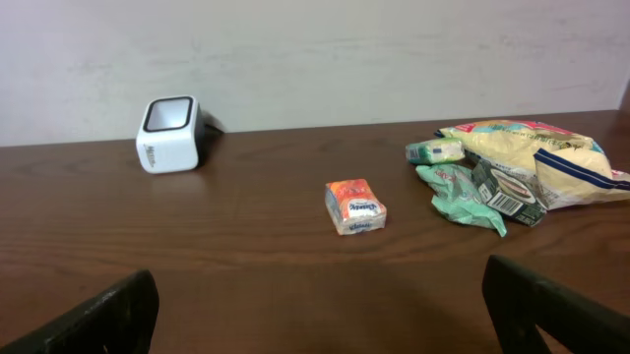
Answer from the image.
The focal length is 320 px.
Q: How far is the teal packet at (456,201) in front of your fingers, counting only the direction they point in mm? Leave out the unit.
A: 246
Q: How far apart sideways are the gripper tips and the teal packet at (456,201), and in what direction in mm? Leave out the unit. Positive means right.
A: 161
Q: gripper to the small packet at (357,211): go left or go right?
A: right
